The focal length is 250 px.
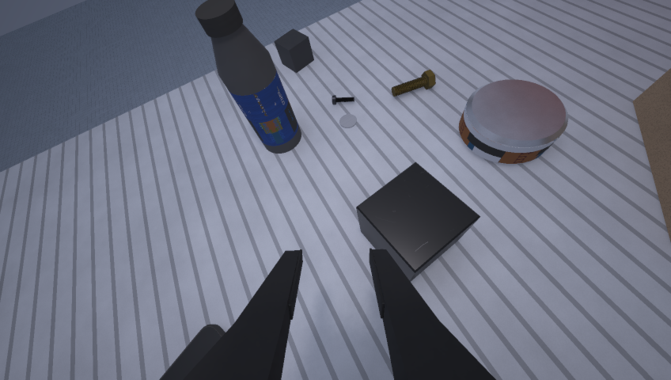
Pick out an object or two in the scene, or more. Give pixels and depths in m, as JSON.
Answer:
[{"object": "can", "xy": [512, 121], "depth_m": 0.229}, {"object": "bolt", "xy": [341, 99], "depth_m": 0.314}, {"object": "block", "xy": [415, 219], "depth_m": 0.174}, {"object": "coin", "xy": [348, 121], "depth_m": 0.302}, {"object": "cube", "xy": [294, 50], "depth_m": 0.338}, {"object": "bottle", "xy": [250, 75], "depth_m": 0.208}]

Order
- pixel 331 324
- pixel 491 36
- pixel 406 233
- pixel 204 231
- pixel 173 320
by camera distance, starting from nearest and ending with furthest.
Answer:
pixel 406 233, pixel 331 324, pixel 173 320, pixel 204 231, pixel 491 36

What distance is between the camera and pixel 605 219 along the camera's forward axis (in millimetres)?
211

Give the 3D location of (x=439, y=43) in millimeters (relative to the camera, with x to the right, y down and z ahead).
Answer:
(143, -202, 346)

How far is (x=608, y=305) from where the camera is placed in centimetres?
18.4

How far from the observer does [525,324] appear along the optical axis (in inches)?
7.34

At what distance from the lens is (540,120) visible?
8.84 inches

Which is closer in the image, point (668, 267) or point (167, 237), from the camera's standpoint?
point (668, 267)

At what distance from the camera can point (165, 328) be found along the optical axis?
0.224 metres

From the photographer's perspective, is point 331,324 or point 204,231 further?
point 204,231

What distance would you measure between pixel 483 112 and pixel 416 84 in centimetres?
9.0

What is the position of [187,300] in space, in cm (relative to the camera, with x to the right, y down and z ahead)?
(-13.7, 10.2, 23.3)

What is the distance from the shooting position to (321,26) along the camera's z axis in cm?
40.8

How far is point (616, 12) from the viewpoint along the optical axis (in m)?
0.322

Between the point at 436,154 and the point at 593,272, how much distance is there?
155 millimetres

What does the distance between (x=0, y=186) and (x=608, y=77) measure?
774mm

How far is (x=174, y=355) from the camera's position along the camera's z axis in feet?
0.699
